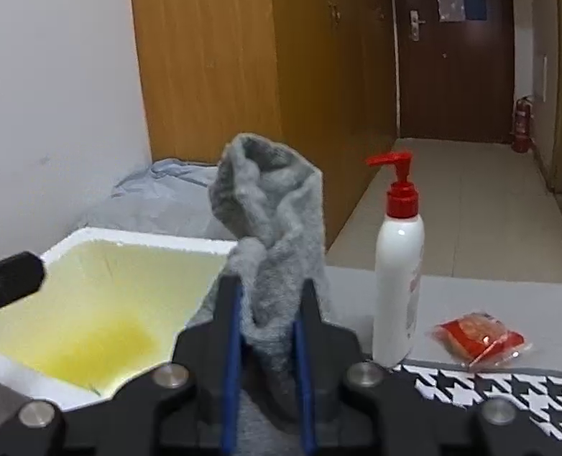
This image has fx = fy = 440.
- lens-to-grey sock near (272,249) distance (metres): 0.12
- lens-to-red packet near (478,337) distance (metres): 0.39
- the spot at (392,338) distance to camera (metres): 0.39
